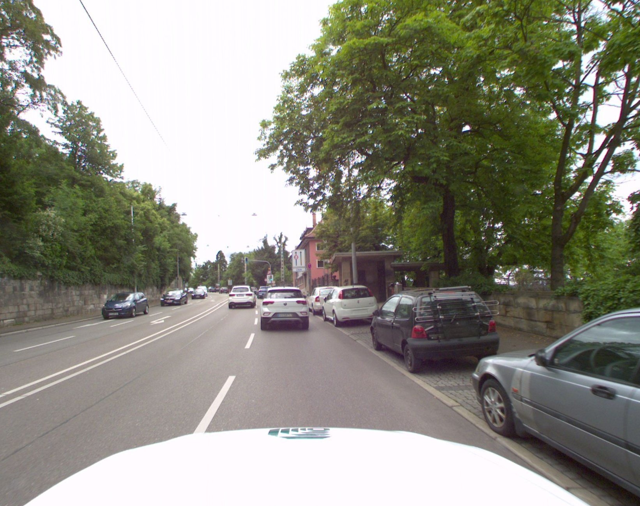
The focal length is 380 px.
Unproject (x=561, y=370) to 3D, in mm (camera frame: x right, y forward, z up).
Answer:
(1882, 3048, -923)

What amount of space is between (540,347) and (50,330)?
18.0m

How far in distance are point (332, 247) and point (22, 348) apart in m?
23.9

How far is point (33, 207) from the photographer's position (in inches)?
679

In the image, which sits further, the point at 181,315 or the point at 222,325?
the point at 181,315

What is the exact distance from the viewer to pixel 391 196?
1426 centimetres

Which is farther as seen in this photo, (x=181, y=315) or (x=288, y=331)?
(x=181, y=315)

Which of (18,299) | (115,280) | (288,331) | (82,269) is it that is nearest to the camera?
(288,331)

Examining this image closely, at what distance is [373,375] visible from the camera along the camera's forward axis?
6604 millimetres

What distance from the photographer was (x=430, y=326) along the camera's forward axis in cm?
658

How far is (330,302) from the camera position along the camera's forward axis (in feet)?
49.0

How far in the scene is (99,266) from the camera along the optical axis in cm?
2503

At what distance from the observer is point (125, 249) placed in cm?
3098

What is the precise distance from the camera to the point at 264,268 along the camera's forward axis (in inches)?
2922

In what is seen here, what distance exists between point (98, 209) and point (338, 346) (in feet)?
73.8

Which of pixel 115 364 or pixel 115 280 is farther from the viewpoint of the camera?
pixel 115 280

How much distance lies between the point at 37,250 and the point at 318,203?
13788 millimetres

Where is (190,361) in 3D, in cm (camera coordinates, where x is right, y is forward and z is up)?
(-280, 772, -229)

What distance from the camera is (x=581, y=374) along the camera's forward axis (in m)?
2.87

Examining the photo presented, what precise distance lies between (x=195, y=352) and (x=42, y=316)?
14.5 m

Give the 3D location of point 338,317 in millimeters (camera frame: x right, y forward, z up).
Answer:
(645, 13824, -2375)

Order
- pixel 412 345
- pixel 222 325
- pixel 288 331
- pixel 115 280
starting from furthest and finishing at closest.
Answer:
pixel 115 280 > pixel 222 325 > pixel 288 331 > pixel 412 345

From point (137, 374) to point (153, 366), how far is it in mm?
717
